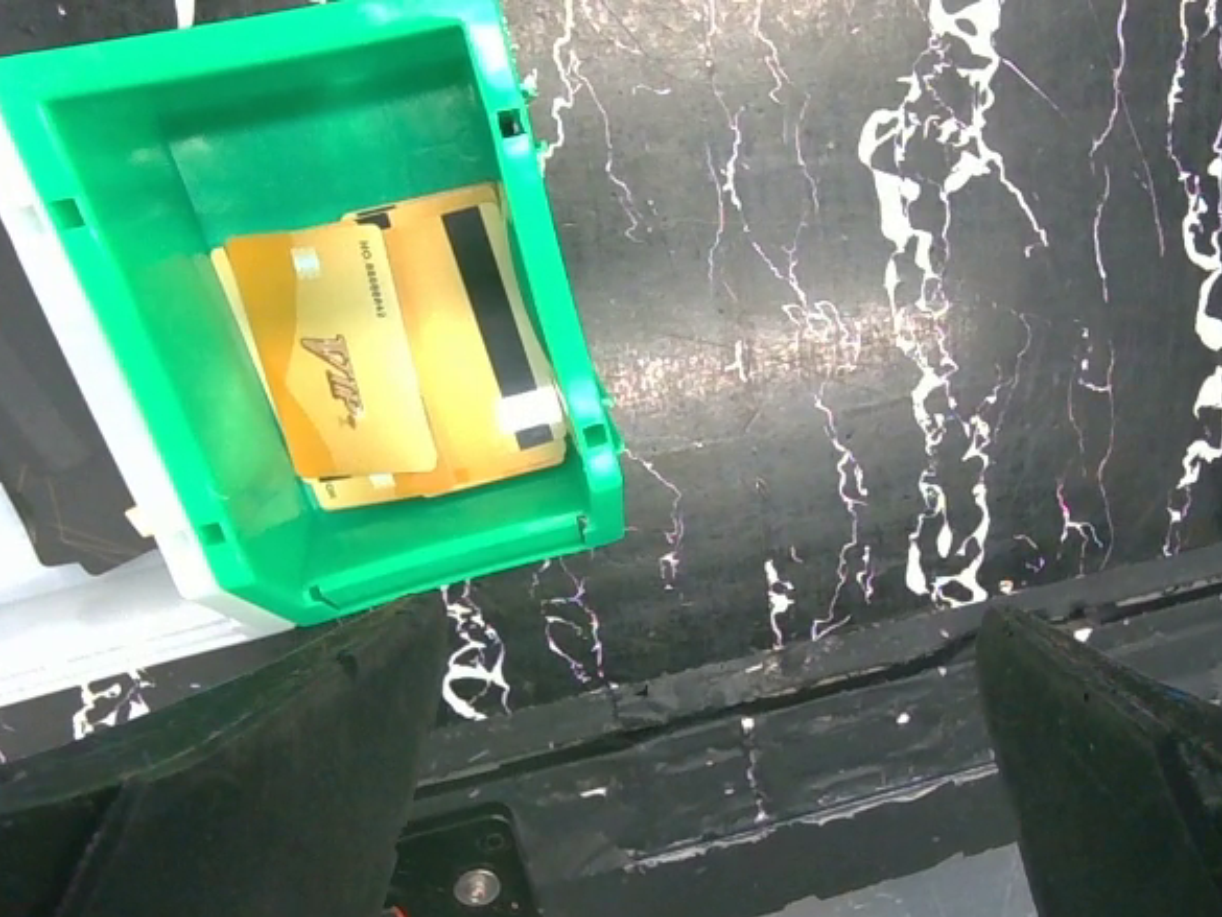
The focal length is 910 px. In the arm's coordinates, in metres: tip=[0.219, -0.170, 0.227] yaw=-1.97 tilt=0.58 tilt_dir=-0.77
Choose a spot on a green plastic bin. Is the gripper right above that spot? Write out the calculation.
Green plastic bin: at (205, 134)
Spot straight below the gripper: (610, 422)
Offset right in the picture ≈ -0.117 m
Offset up in the picture ≈ 0.083 m
Picture right, in the arm's axes = (cos(yaw), sin(yaw)) = (cos(-1.97), sin(-1.97)) = (-0.389, -0.921)
Picture up, in the arm's axes = (-sin(yaw), cos(yaw)) = (0.921, -0.389)
Move = offset right * picture right + offset up * picture up = -0.117 * (-0.389, -0.921) + 0.083 * (0.921, -0.389) = (0.122, 0.075) m
Goal = tip + move = (0.219, -0.170) + (0.122, 0.075) = (0.341, -0.095) m
Length of the move = sqrt(0.122^2 + 0.075^2) = 0.143 m
Lined up (within 0.02 m)? 0.143 >= 0.02, so no
